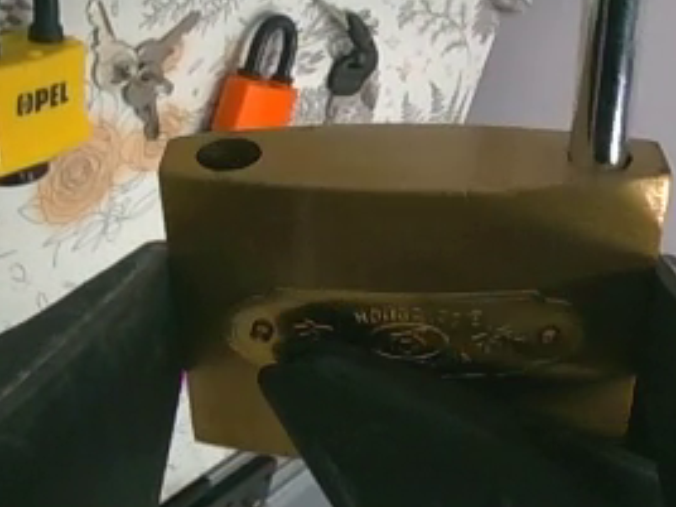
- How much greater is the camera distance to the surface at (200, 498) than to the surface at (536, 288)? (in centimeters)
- approx. 49.6cm
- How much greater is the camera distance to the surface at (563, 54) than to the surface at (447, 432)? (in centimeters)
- approx. 55.0cm
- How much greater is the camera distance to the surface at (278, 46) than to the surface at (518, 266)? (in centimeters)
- approx. 32.3cm
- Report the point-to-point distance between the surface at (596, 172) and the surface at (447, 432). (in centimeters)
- approx. 3.8cm
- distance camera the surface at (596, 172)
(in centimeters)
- approx. 12.6cm
